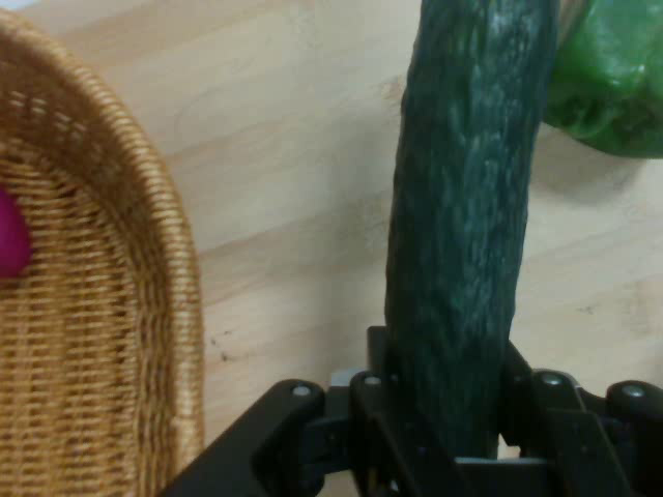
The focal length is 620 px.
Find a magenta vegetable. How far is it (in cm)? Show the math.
Position in the image: (15, 237)
Endpoints: (15, 205), (15, 275)
Span in the image = 275 - 205 = 70 px
Actual span ~ 3.0 cm
Distance from the camera = focal length * actual span / span in the image = 620 * 3.0 / 70 = 26.6 cm
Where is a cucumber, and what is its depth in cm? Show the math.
Position in the image: (484, 52)
Endpoints: (392, 211), (524, 230)
Span in the image = sqrt((524 - 392)**2 + (230 - 211)**2) = 133 px
Actual span ~ 3.1 cm
Distance from the camera = focal length * actual span / span in the image = 620 * 3.1 / 133 = 14.5 cm
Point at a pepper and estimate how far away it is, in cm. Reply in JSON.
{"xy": [606, 85], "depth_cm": 22.6}
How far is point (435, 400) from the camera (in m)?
0.145
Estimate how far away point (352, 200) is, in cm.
28.2
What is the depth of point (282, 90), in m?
0.287
